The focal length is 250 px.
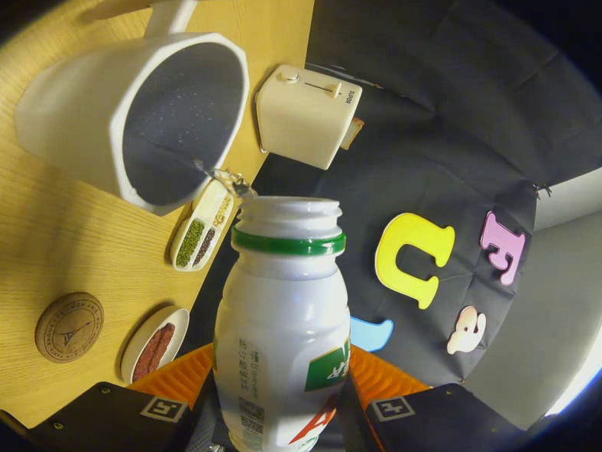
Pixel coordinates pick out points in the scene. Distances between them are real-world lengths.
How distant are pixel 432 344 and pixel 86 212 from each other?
3.354 ft

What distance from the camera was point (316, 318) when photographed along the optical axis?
0.079m

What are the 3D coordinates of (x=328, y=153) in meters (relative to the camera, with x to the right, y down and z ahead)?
(0.056, -0.169, 0.487)

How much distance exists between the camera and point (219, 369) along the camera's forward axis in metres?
0.085

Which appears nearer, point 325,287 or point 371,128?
point 325,287

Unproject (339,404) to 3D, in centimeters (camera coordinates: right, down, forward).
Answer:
(2.0, 9.4, 8.7)

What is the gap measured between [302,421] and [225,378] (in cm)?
4.2

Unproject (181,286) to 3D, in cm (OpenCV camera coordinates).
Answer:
(-22.8, 13.1, 42.8)

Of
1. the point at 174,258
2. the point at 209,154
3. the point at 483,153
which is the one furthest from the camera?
the point at 483,153

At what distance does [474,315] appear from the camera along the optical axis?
2.559 ft

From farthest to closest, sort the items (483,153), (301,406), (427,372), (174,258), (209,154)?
1. (483,153)
2. (427,372)
3. (174,258)
4. (209,154)
5. (301,406)

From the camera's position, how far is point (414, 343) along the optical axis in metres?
0.727

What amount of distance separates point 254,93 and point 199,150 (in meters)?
0.341

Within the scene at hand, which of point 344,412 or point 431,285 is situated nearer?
point 344,412

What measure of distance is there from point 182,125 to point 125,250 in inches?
7.77

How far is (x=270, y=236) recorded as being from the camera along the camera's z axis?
0.258 feet

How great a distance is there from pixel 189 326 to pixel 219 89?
0.749 metres

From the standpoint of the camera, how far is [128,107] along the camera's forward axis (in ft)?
0.146

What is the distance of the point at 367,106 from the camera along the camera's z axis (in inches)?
33.70

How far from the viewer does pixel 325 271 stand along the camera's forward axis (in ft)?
0.277

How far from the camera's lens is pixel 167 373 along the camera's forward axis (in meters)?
0.084

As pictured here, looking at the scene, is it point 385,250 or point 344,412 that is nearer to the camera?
point 344,412

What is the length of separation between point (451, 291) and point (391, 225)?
37.7cm
